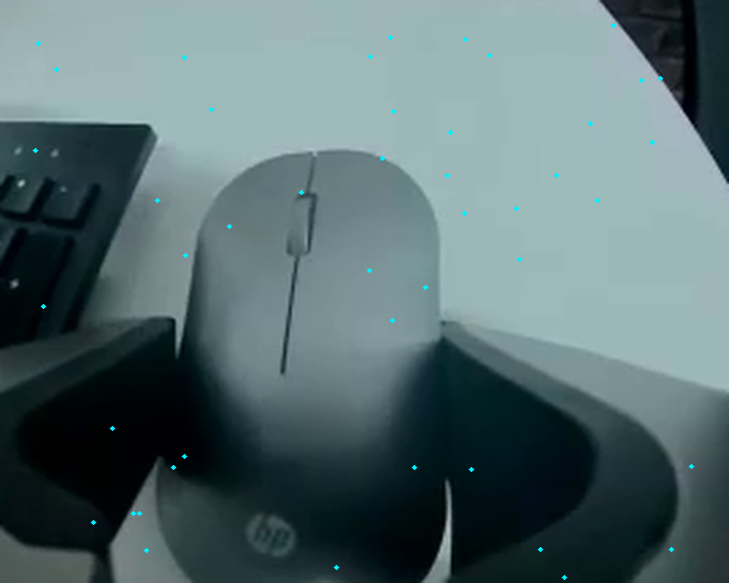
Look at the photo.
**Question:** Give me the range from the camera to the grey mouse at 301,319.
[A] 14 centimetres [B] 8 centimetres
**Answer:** [B]

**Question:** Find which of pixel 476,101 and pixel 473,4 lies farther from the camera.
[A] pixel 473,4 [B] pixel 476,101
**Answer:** [A]

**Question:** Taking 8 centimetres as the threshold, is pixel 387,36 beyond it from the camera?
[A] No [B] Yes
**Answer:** [B]

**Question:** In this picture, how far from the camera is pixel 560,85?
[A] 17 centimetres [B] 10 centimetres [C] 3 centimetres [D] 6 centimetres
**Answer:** [A]

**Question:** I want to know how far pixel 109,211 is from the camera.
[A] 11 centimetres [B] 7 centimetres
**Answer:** [A]

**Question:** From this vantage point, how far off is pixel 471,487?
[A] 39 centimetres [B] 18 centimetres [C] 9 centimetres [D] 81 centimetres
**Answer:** [C]

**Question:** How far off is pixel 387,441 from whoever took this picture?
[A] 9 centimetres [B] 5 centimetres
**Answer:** [A]

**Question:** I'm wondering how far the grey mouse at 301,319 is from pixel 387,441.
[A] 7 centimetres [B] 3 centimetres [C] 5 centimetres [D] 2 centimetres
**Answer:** [B]

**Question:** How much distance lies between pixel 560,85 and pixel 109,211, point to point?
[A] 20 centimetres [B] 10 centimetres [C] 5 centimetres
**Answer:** [A]

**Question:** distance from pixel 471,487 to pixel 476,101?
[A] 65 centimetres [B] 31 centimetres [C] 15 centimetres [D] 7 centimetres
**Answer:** [C]

